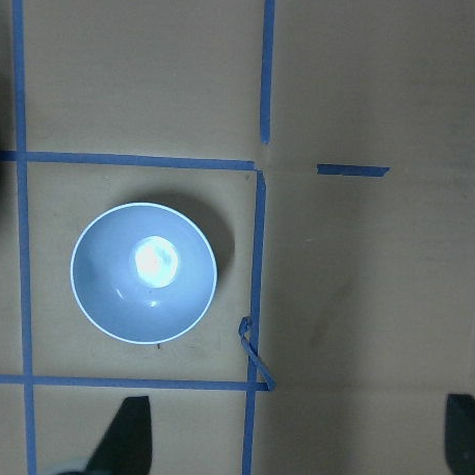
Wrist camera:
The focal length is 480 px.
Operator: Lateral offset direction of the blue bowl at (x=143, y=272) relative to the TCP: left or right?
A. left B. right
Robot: A.
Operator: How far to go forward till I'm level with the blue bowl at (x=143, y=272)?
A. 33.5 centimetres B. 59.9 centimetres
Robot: A.
